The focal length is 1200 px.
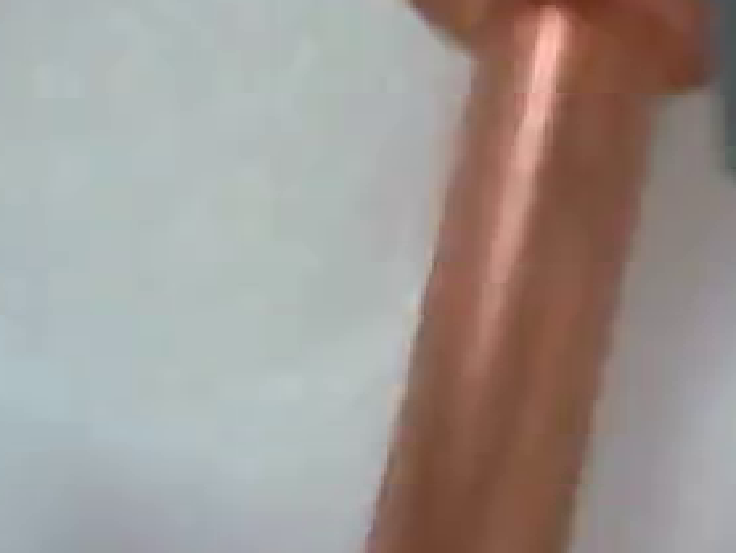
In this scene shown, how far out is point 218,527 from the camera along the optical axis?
0.15 meters

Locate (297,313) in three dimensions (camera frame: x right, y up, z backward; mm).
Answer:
(-8, -4, -137)

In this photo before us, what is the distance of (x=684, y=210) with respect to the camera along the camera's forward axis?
13.5 centimetres

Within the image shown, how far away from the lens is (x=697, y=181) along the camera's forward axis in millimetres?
134

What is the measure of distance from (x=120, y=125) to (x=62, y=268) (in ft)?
0.06

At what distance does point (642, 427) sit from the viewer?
14.4 centimetres

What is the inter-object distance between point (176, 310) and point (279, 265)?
0.01m

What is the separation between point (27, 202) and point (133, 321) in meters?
0.02

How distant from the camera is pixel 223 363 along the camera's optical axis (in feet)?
0.45

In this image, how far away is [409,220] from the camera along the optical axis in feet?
0.44

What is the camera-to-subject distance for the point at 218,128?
0.422 ft

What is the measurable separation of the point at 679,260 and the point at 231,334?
50mm

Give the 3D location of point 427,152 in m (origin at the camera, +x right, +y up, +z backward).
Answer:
(0.006, 0.013, -0.131)

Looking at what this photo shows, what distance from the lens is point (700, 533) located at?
0.495ft

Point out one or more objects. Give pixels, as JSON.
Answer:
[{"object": "copper bolt", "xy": [501, 453]}]
